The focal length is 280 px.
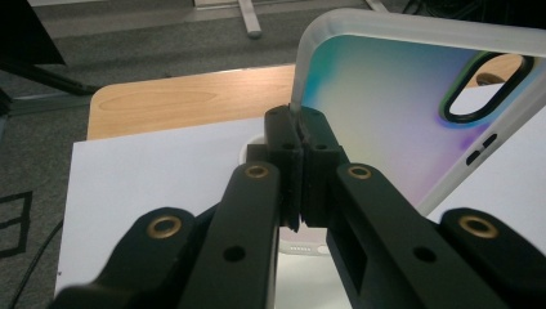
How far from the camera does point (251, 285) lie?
0.05 m

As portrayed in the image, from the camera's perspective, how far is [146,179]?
0.26 m

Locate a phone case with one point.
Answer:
(392, 108)

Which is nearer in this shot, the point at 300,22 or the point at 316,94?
the point at 316,94

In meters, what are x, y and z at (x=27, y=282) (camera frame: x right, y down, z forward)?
(-0.678, 0.353, 0.767)

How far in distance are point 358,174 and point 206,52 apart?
137.5cm

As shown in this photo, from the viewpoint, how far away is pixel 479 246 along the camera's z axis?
5.6 centimetres

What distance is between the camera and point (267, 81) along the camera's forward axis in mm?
373

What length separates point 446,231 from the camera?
2.47 inches

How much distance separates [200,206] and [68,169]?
947 mm

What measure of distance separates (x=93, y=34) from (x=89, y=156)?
1353 mm

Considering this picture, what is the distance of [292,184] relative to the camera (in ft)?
0.29

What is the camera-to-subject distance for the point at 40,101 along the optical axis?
1.05 m

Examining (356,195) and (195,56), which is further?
(195,56)

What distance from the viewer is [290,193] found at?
0.09 meters

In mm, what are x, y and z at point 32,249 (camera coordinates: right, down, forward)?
(-705, 277, 814)

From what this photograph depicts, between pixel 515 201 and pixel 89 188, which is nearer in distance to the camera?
pixel 89 188

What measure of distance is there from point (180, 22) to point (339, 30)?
60.44 inches
